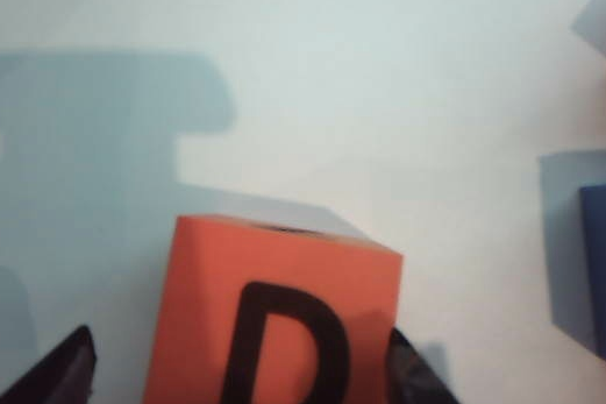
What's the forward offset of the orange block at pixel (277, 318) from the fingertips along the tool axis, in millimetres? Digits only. 14
